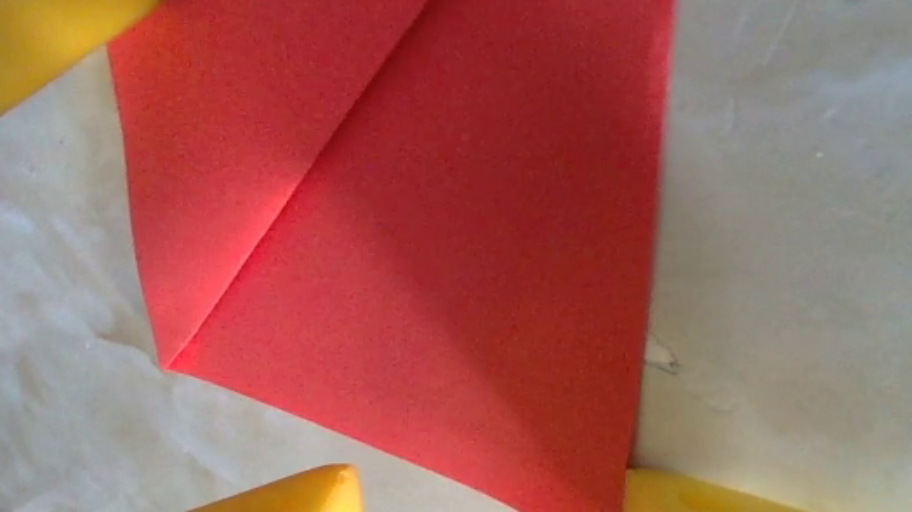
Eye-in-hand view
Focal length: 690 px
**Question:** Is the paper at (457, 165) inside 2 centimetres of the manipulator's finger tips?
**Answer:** no

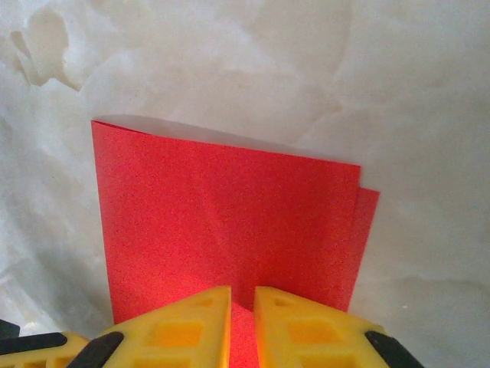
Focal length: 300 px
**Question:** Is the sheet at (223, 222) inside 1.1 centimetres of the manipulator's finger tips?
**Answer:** no

